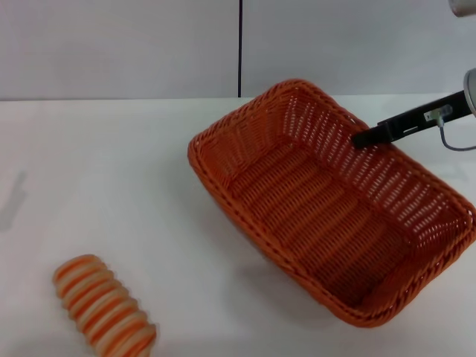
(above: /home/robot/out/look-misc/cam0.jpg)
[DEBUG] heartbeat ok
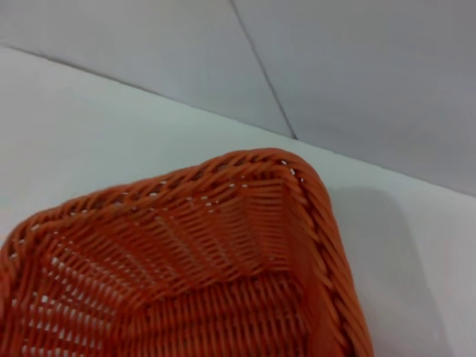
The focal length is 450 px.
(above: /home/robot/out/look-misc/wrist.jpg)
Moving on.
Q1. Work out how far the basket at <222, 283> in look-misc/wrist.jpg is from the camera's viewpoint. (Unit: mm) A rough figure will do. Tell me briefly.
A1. Somewhere near 374 millimeters.

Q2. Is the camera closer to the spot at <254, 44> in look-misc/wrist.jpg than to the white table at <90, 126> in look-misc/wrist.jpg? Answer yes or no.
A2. yes

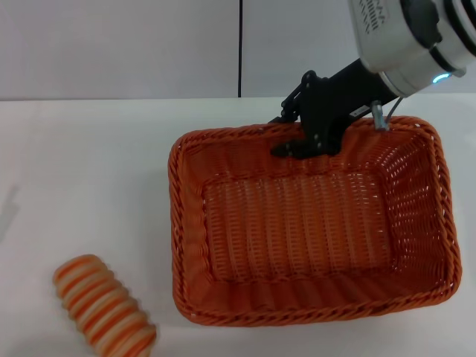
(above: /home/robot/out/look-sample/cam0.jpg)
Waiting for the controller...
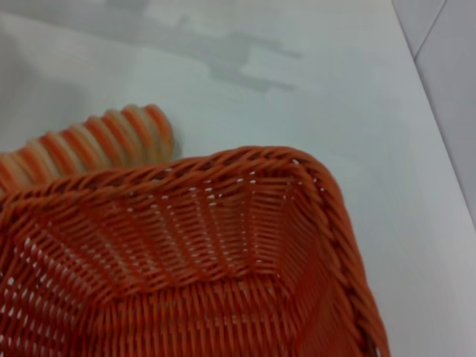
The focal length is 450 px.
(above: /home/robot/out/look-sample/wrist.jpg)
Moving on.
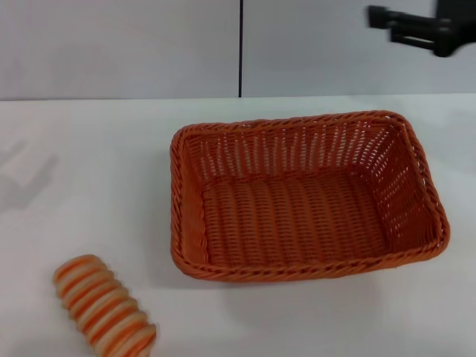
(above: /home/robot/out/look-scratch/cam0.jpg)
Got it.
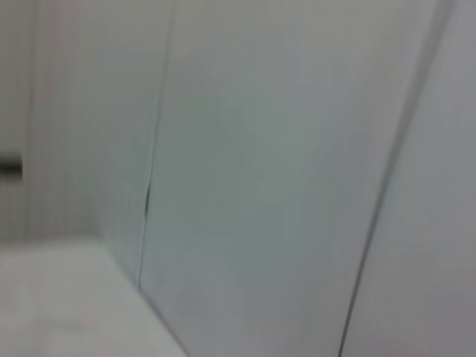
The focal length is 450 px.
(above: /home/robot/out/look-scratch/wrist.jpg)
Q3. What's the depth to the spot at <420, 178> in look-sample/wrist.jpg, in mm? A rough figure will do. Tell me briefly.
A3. It's about 464 millimeters away.

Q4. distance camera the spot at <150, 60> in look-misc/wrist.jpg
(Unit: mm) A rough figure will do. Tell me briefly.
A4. Maybe 466 millimeters.

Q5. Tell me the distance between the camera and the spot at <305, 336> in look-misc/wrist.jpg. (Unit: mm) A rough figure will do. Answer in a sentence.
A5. The camera is 328 millimeters from the spot at <305, 336> in look-misc/wrist.jpg.

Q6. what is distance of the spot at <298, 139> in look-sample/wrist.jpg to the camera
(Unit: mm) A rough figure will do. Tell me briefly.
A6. 459 millimeters from the camera.

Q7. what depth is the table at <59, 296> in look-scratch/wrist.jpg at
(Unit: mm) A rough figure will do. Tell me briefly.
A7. Roughly 745 millimeters.

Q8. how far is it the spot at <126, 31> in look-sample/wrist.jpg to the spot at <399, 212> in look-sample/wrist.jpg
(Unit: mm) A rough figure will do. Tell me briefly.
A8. Approximately 350 millimeters.

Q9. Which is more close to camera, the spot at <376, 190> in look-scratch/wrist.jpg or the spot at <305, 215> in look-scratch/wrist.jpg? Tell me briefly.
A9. The closer one is the spot at <376, 190> in look-scratch/wrist.jpg.

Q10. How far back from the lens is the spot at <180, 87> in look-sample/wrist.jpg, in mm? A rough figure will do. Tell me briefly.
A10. I'd estimate 466 millimeters.

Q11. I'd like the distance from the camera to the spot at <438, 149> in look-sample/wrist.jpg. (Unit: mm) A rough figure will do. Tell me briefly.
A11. 492 millimeters, roughly.

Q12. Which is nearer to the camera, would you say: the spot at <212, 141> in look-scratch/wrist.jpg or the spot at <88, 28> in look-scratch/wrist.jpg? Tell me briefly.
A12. The nearer one is the spot at <212, 141> in look-scratch/wrist.jpg.

